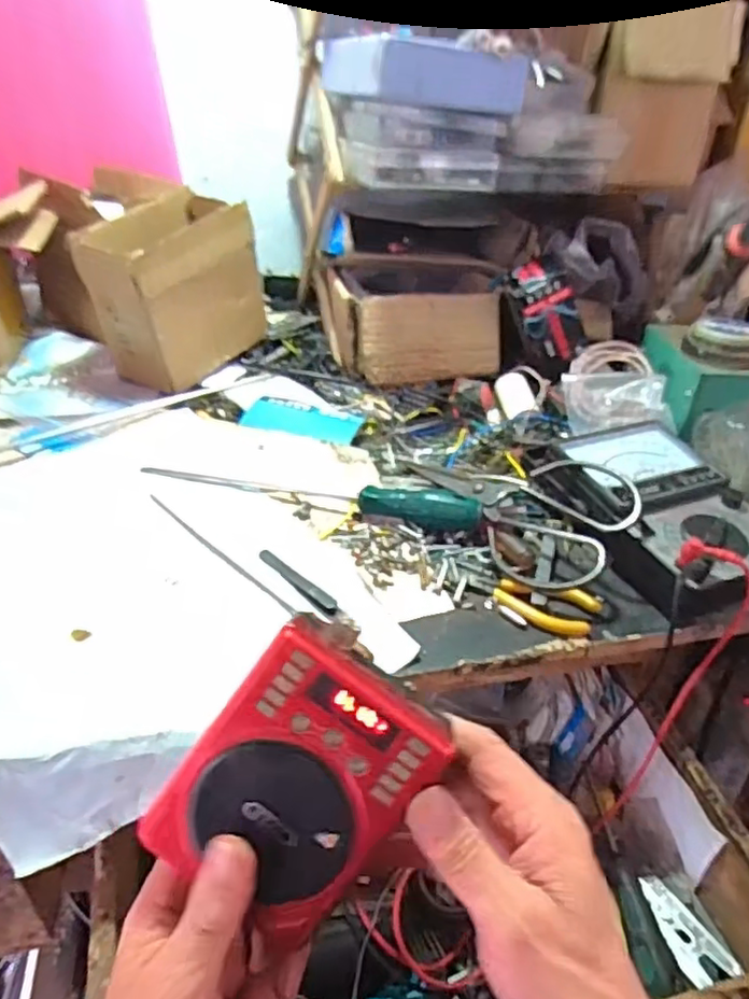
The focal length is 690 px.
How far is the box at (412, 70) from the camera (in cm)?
62.1
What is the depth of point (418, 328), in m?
0.692
